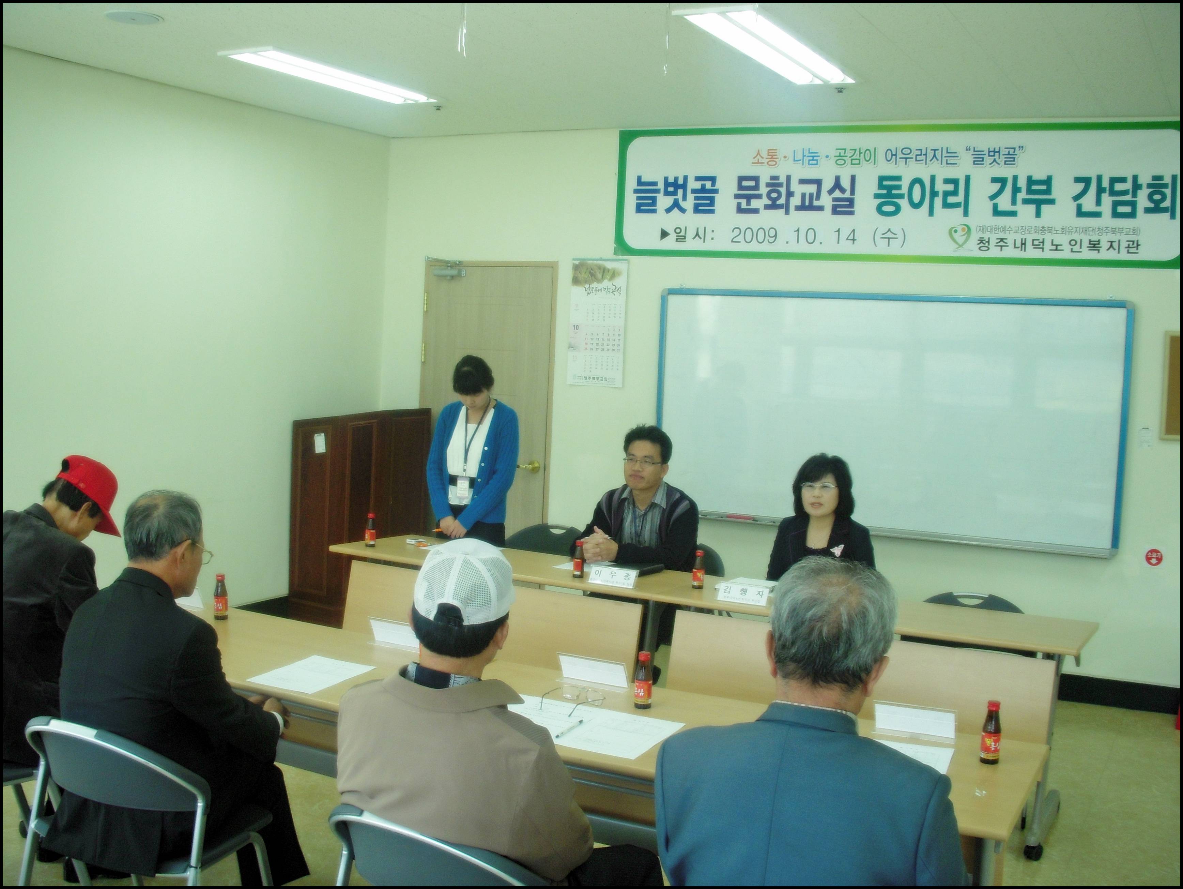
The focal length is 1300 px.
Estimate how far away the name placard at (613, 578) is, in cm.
494.5
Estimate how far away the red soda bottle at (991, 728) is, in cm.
297.8
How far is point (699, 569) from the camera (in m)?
4.825
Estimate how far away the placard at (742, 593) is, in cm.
464.0
